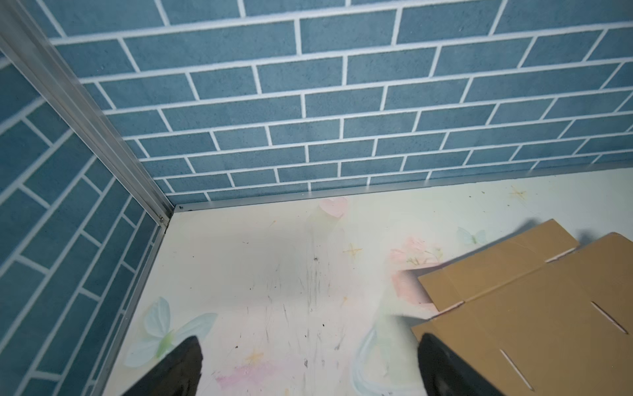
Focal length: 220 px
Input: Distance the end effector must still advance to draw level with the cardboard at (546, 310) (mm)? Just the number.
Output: 144
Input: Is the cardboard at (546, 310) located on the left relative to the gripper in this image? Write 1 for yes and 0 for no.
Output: 0
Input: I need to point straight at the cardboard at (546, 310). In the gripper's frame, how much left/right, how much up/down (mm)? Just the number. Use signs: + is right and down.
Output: 317, 145
